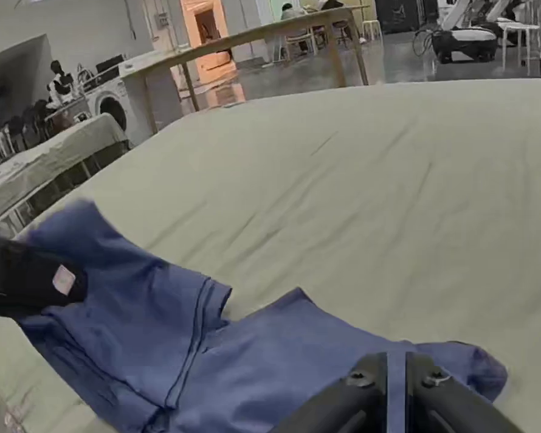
What distance is there between point (472, 43) and the blue shirt at (203, 376)?
~148.7 in.
Please identify which of the blue shirt at (203, 376) and point (219, 322) is nearest the camera.
The blue shirt at (203, 376).
What depth does the camera see point (497, 194) at?
~13.9 in.
camera to point (332, 353) longer than camera to point (472, 43)?
No.
Estimate how far from the lens point (152, 94) is.
~106.2 in.
What's the 3D distance point (219, 322) to point (332, 353)?
~5.0 in.
I need to know which is nearer the camera, point (164, 303) or point (197, 129).
Point (164, 303).
